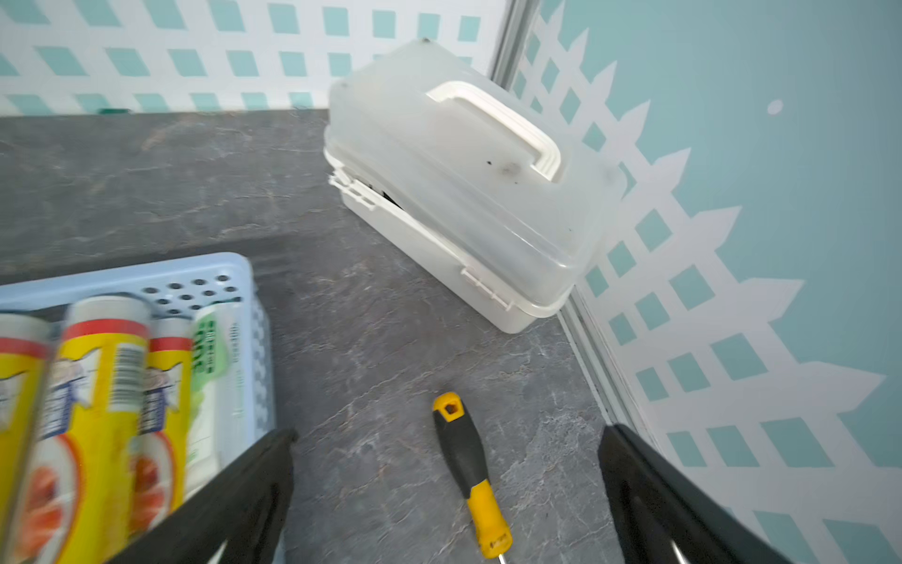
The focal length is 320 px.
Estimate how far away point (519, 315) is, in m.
0.289
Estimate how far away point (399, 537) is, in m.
0.237
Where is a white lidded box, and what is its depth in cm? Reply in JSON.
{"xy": [463, 185], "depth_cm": 24.6}
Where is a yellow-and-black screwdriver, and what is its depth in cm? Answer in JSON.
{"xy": [463, 444], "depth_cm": 24.7}
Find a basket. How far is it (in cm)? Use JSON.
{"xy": [146, 273], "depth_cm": 21.9}
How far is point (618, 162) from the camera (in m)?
0.338
